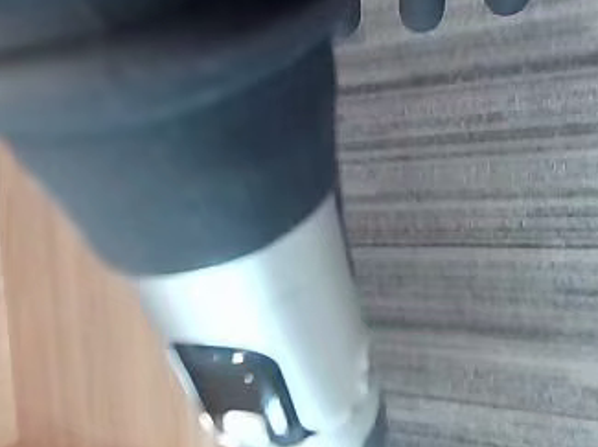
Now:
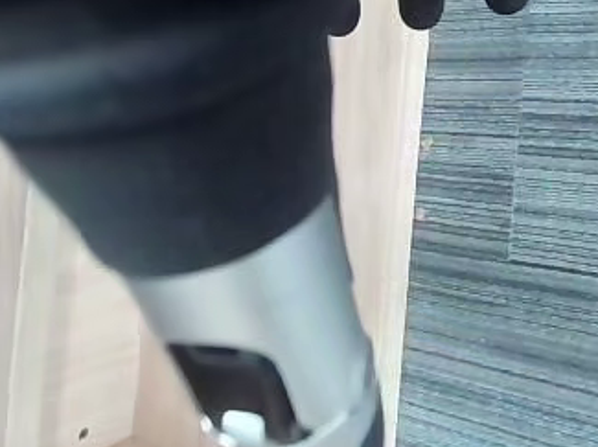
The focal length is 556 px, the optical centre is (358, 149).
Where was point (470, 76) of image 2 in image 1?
hidden
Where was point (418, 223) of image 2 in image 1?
hidden
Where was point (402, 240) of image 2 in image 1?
hidden
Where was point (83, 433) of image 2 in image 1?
out of view
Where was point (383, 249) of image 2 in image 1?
hidden
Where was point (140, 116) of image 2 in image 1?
on the gripper
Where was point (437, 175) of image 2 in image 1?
hidden
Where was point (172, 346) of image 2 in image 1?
on the gripper
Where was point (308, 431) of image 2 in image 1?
on the gripper
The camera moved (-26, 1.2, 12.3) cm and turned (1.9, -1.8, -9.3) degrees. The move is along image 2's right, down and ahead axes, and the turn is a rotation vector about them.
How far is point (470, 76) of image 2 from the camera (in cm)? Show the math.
In image 1: hidden, so can't triangulate
Estimated depth ≈ 64.2 cm
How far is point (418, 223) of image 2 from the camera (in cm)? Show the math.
In image 1: hidden, so can't triangulate
Estimated depth ≈ 65.9 cm
